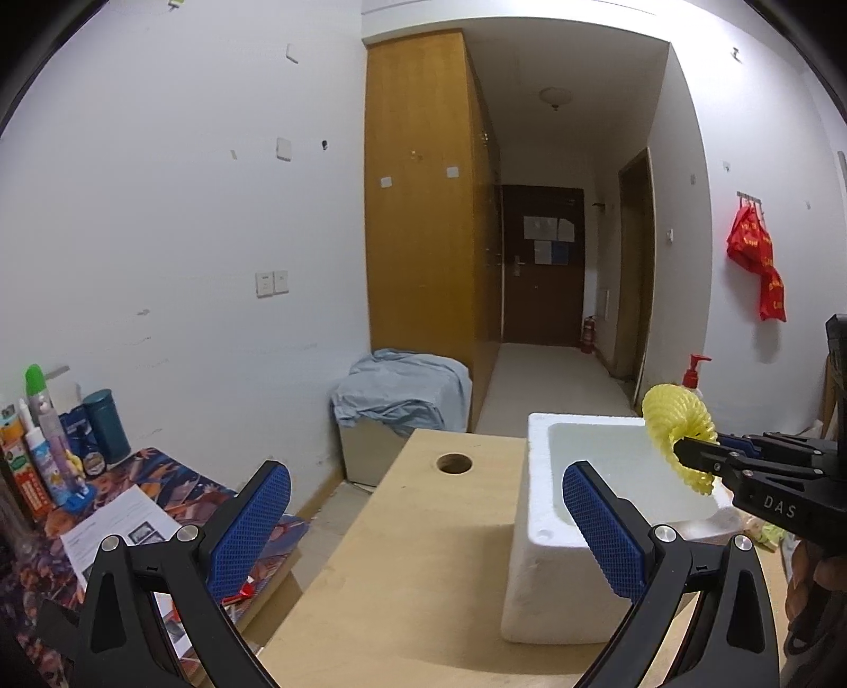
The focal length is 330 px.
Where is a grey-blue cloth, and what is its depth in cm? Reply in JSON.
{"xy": [404, 390], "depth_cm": 143.8}
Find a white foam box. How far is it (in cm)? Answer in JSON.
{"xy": [560, 598], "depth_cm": 17.8}
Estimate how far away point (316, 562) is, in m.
1.073
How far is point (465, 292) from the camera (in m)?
1.629
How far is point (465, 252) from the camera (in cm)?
155.8
